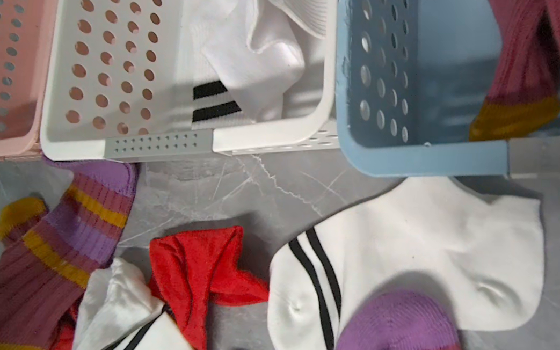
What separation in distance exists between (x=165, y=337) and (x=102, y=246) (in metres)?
0.111

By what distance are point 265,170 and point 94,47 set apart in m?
0.142

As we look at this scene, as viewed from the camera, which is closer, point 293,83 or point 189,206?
point 293,83

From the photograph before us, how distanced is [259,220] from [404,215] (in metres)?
0.111

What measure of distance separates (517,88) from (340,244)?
0.135 metres

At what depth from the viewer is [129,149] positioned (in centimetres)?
22.0

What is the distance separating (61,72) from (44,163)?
20.0 centimetres

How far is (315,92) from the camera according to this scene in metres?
0.255

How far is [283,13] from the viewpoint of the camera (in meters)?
0.241

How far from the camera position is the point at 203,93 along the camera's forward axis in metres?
0.309

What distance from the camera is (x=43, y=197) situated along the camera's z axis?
43.7 centimetres

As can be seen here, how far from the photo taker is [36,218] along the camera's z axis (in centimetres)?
42.2

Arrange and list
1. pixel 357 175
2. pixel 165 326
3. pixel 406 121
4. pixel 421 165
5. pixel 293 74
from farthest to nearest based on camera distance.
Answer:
pixel 165 326, pixel 293 74, pixel 357 175, pixel 406 121, pixel 421 165

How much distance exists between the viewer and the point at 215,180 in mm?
302

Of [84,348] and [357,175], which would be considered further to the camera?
[84,348]

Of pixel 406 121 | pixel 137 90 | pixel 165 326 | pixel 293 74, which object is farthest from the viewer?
pixel 137 90

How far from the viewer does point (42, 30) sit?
0.463 m

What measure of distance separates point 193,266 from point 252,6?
0.560ft

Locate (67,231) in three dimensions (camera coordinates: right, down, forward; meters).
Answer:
(-0.179, 0.047, 0.376)

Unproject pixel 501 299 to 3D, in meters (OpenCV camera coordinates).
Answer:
(0.116, 0.062, 0.167)

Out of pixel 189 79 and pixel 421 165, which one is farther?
pixel 189 79

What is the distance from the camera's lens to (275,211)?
26.5cm

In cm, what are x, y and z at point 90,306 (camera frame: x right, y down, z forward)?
(-13.9, 9.5, 32.2)
